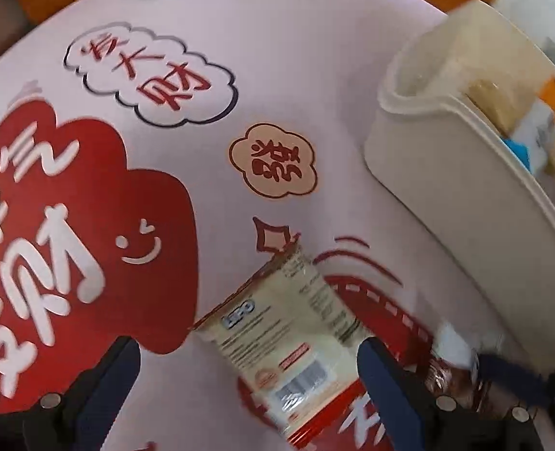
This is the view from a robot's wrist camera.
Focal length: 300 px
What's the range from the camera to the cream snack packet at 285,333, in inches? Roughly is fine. Approximately 5in
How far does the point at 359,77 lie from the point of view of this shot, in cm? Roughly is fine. Approximately 21cm
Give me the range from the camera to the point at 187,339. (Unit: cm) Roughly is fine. Approximately 13cm
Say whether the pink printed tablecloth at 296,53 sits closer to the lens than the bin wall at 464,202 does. No
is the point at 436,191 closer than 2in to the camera No
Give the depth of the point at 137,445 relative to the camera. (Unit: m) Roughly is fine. Approximately 0.11m
